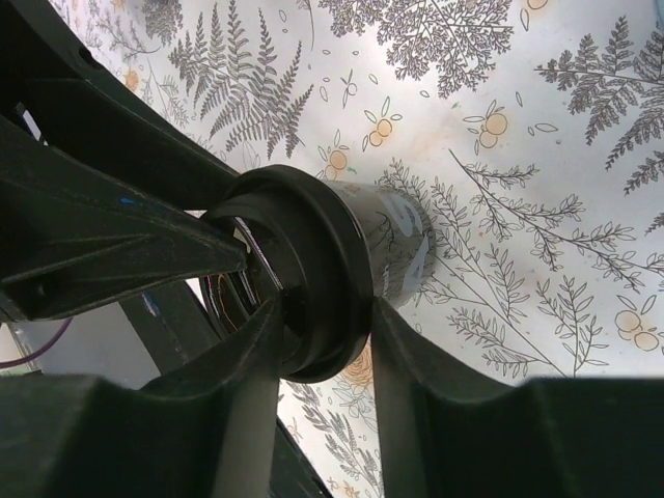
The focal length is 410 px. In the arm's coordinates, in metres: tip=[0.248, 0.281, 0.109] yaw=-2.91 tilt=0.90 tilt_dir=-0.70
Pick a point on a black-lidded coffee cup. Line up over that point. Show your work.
Black-lidded coffee cup: at (333, 244)
Going straight down, the gripper lands at: (328, 305)
Error right in the picture ≈ 0.004 m
Error up in the picture ≈ 0.024 m
Picture right, in the arm's axes = (cos(yaw), sin(yaw)) = (cos(-2.91), sin(-2.91)) = (-0.973, -0.230)
Picture up, in the arm's axes = (-sin(yaw), cos(yaw)) = (0.230, -0.973)
Move = error right × picture right + error up × picture up = 0.004 × (-0.973, -0.230) + 0.024 × (0.230, -0.973) = (0.002, -0.024) m
New position = tip + move = (0.248, 0.281) + (0.002, -0.024) = (0.250, 0.257) m
Distance to move = √(0.002² + (-0.024)²) = 0.024 m
Lined up before the move (within 0.02 m)? 0.024 ≥ 0.02, so no
